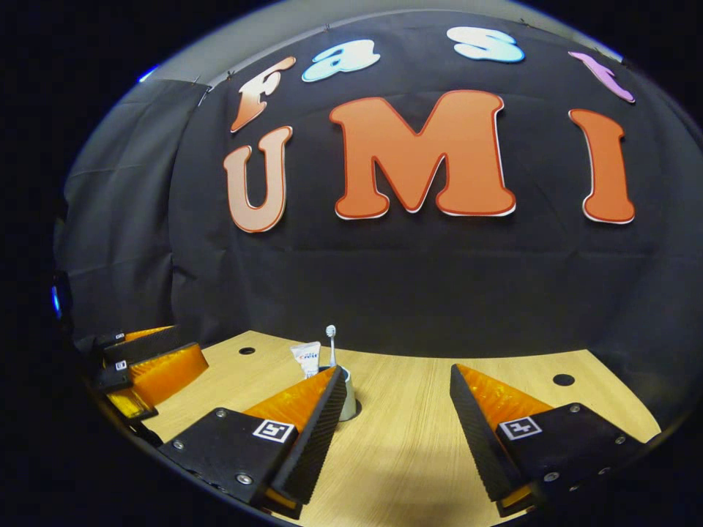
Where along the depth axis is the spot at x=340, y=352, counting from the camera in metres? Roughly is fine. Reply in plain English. I'd estimate 0.64 metres.
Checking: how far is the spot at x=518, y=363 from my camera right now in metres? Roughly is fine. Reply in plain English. The depth is 0.44 metres.
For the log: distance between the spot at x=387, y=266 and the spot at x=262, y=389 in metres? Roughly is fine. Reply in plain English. roughly 0.48 metres
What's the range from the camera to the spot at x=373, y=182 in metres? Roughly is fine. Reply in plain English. It's roughly 0.47 metres from the lens.
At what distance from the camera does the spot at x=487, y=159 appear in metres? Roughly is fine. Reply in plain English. Roughly 0.37 metres from the viewpoint.
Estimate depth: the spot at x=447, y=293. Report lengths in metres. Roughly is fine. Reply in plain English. Estimated at 0.48 metres.
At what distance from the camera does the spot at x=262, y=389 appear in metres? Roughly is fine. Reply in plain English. It's about 0.49 metres away.
